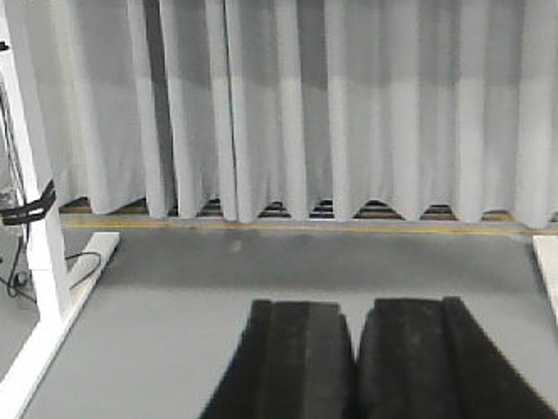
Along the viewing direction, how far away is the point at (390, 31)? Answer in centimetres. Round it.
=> 184 cm from the camera.
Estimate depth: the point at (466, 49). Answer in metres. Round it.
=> The point at (466, 49) sits about 1.83 m away.
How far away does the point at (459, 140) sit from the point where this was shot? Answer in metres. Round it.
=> The depth is 1.94 m.
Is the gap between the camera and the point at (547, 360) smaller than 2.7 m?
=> yes
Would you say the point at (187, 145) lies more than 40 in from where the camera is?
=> yes
